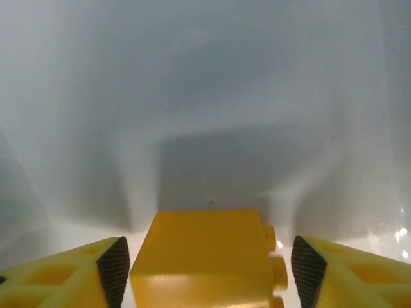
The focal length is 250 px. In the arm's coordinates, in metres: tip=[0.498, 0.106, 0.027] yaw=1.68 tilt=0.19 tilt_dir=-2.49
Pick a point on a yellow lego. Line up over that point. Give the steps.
Yellow lego: at (205, 257)
Spot straight below the gripper: (210, 249)
Error right in the image ≈ 0.000 m
Error up in the image ≈ 0.013 m, after correcting for the viewing angle (in raw pixels, the point is below the landing spot)
Image right, in the arm's axes = (cos(yaw), sin(yaw)) = (cos(1.68), sin(1.68)) = (-0.109, 0.994)
Image up, in the arm's axes = (-sin(yaw), cos(yaw)) = (-0.994, -0.109)
Move = error right · image right + error up · image up = 0.000 · (-0.109, 0.994) + 0.013 · (-0.994, -0.109) = (-0.013, -0.001) m
New position = tip + move = (0.498, 0.106) + (-0.013, -0.001) = (0.485, 0.105) m
Length of the move = √((-0.013)² + (-0.001)²) = 0.013 m
Lined up to begin with (within 0.02 m)? 0.013 < 0.02, so yes
